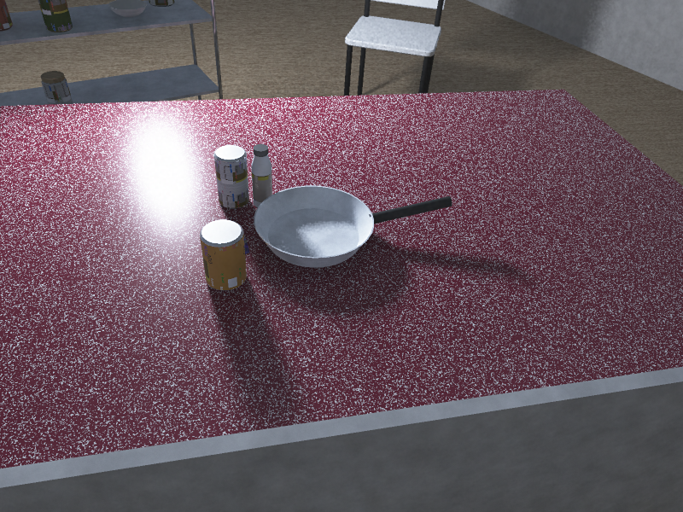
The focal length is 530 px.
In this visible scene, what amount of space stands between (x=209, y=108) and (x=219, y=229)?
712mm

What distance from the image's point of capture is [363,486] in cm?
65.5

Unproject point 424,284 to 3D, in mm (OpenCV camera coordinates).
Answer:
(157, 54, 1008)

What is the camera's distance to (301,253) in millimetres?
1047

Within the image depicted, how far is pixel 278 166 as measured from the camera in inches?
50.94

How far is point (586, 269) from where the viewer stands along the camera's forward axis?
3.514 feet

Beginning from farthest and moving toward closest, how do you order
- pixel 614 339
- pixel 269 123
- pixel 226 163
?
pixel 269 123
pixel 226 163
pixel 614 339

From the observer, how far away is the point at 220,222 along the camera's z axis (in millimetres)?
935

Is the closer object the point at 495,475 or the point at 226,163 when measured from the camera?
the point at 495,475

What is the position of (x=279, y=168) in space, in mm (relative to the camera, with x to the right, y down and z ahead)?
(-149, -211, 1288)

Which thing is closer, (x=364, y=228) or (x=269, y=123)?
(x=364, y=228)

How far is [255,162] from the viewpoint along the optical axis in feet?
3.60

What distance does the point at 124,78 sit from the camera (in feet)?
6.46

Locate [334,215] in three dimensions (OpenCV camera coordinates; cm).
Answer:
(-1.6, -8.7, 115.0)

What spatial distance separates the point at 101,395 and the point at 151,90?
55.62 inches

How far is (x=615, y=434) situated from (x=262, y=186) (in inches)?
30.53

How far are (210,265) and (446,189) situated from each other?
0.61 meters

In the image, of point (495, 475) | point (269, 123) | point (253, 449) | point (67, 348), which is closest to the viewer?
point (253, 449)

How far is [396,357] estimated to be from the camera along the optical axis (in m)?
0.87

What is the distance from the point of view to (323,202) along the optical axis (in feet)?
3.81

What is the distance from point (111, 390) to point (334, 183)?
0.68 m

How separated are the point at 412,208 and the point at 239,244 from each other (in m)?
0.38

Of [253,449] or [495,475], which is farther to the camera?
[495,475]
